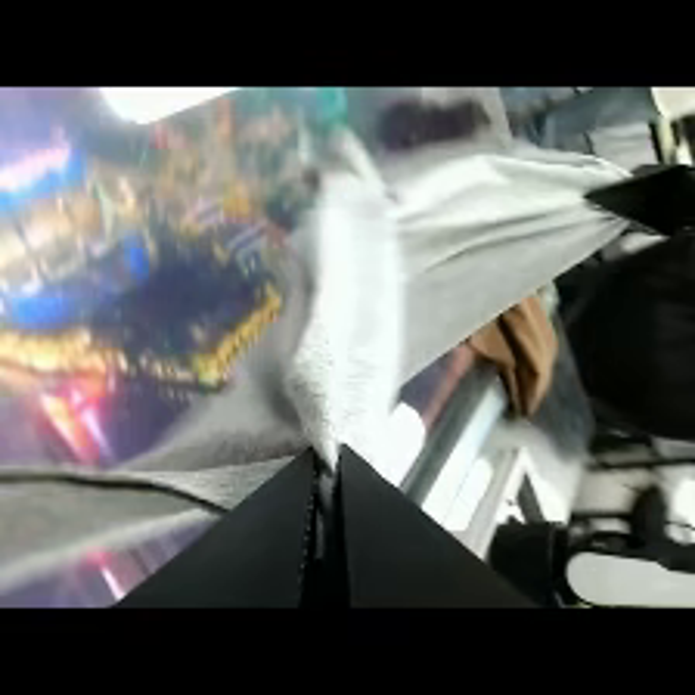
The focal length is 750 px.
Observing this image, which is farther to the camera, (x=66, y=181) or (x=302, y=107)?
(x=302, y=107)

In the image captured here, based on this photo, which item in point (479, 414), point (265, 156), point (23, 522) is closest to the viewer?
point (23, 522)

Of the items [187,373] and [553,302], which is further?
[553,302]

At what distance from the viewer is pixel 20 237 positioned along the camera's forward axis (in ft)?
1.419

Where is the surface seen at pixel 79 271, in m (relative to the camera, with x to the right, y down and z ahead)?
(-0.151, -0.054, 0.460)

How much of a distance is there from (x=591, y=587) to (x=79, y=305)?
594 mm

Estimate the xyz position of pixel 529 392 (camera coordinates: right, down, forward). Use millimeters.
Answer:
(278, 45, 1011)

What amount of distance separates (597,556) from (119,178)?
60.5cm

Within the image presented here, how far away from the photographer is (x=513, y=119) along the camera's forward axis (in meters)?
1.118

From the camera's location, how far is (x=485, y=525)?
86.7 cm

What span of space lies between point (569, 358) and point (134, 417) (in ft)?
2.973

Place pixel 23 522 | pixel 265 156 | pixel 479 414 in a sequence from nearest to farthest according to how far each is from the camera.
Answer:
pixel 23 522
pixel 265 156
pixel 479 414

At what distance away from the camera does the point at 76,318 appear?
455 mm

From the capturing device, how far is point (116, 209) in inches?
19.21

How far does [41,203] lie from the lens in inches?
17.59

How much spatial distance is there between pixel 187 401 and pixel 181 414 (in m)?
0.010

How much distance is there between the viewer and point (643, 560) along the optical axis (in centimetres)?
75.6

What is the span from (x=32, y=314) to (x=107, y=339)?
52mm

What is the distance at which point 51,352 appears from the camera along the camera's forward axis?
438 mm

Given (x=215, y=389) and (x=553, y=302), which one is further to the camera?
(x=553, y=302)

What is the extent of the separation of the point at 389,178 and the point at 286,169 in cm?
17.8

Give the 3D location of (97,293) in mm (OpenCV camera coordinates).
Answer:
(-142, -42, 469)

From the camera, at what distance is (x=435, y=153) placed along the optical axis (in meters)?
0.885
